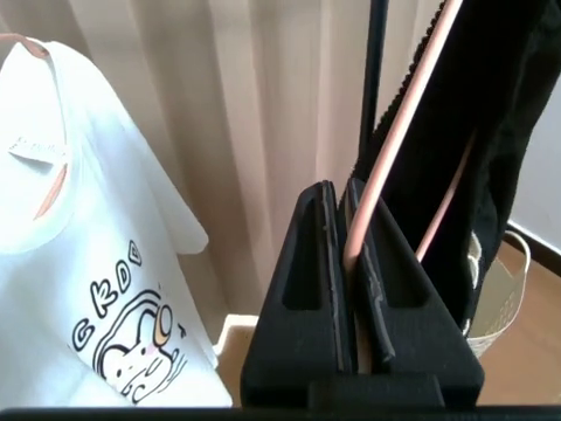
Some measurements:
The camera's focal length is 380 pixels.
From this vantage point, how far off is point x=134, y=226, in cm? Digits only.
45.5
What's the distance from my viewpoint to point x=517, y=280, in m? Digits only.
1.039
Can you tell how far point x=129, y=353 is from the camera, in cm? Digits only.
48.2
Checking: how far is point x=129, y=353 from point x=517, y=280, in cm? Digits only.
102.8
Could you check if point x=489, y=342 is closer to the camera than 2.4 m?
Yes.
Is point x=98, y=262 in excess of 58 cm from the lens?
No.
